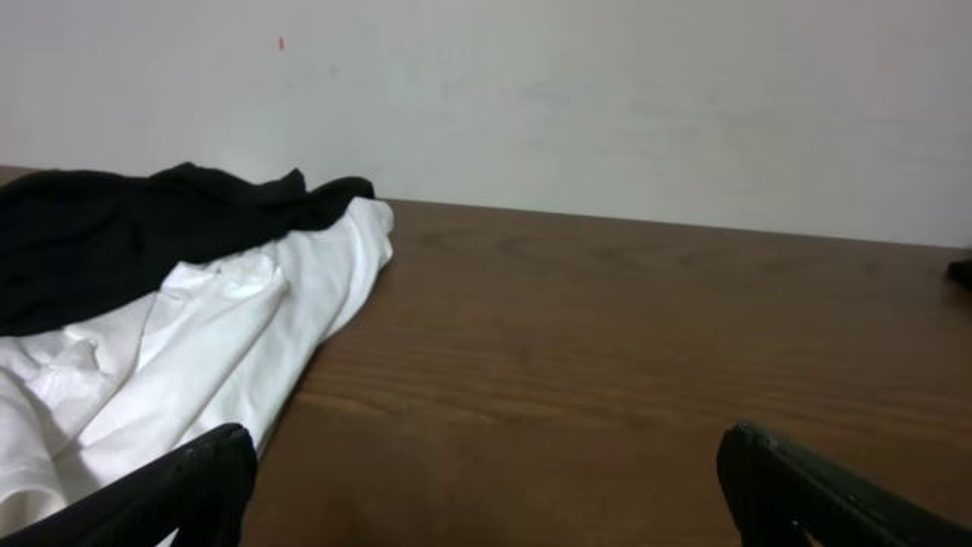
So is the black garment located at (x=99, y=228) left of the fingers, or right of them?
[a] right [b] left
[b]

Tell the distance of the fingers tips to the white cloth located at (x=123, y=382).
[a] 19.1 centimeters [b] 27.4 centimeters [c] 39.5 centimeters
[b]

how far ahead of the gripper tips is the black garment located at (x=99, y=228) along its axis
[a] 17.9 centimeters [b] 28.8 centimeters
[b]

